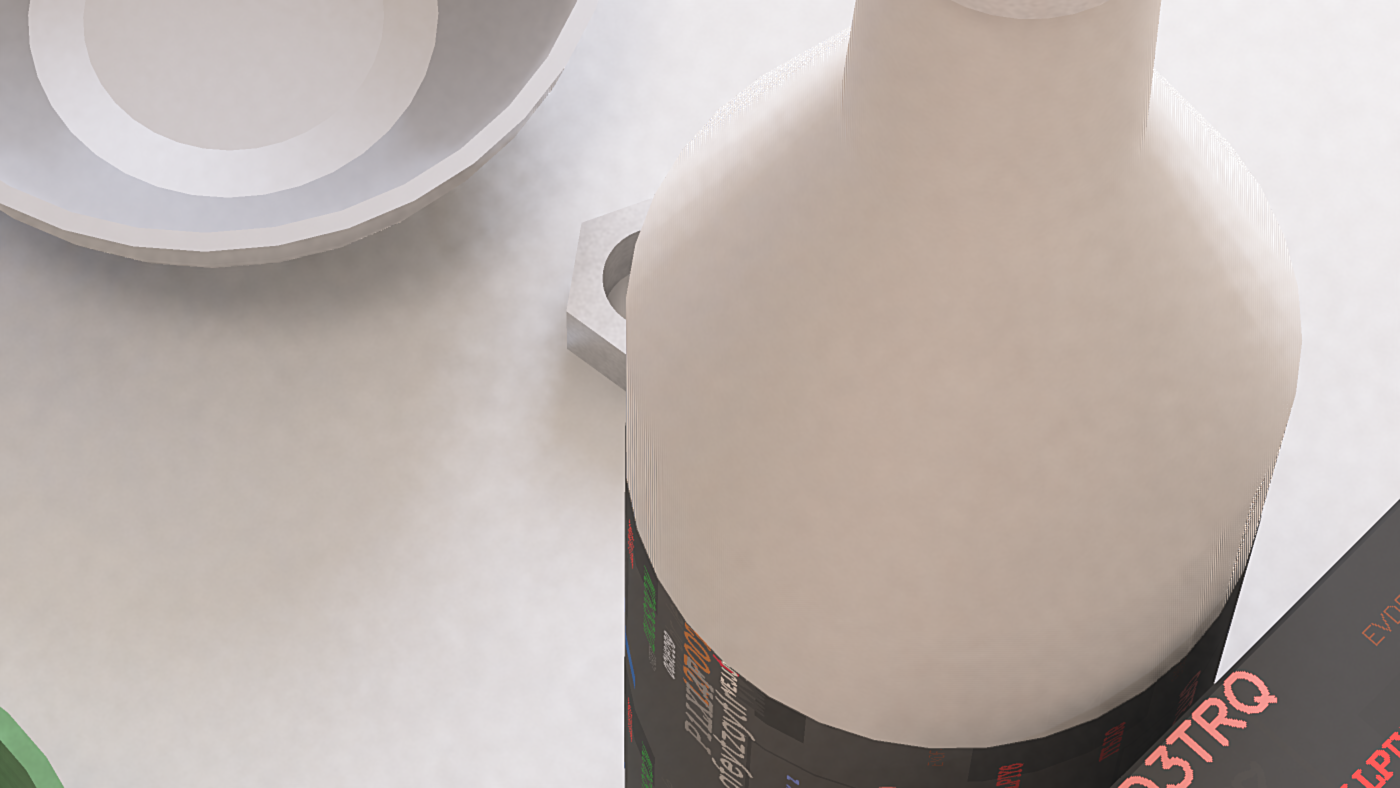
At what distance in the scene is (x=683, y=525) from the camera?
0.590 meters

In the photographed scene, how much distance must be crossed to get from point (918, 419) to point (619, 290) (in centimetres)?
24.6

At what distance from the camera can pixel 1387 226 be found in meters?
0.803

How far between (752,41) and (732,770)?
20.2cm

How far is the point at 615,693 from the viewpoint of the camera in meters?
0.770

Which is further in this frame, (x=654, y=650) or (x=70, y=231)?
(x=70, y=231)

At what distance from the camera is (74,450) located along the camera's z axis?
0.785 meters

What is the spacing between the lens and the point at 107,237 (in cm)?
75.1

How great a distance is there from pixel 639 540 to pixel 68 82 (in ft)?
0.711

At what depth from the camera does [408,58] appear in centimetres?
80.8

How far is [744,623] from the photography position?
23.46 inches

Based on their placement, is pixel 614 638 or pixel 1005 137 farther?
pixel 614 638

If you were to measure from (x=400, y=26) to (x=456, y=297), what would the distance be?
0.149ft

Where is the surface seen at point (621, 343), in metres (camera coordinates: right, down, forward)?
(-0.012, -0.007, 0.778)

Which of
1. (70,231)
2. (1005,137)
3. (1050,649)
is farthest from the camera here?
(70,231)

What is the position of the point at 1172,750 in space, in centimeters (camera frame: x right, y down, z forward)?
(5.3, 4.0, 59.4)

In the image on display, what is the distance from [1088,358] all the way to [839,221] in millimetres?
30

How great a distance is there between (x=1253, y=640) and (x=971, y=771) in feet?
0.552

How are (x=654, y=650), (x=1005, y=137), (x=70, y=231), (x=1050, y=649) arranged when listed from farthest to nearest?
(x=70, y=231) > (x=654, y=650) > (x=1050, y=649) > (x=1005, y=137)

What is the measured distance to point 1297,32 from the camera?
0.817 meters

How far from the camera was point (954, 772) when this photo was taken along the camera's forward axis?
0.614 metres

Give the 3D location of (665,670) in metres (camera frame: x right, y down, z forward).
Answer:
(-0.004, 0.034, 0.637)

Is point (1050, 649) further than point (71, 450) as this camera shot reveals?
No
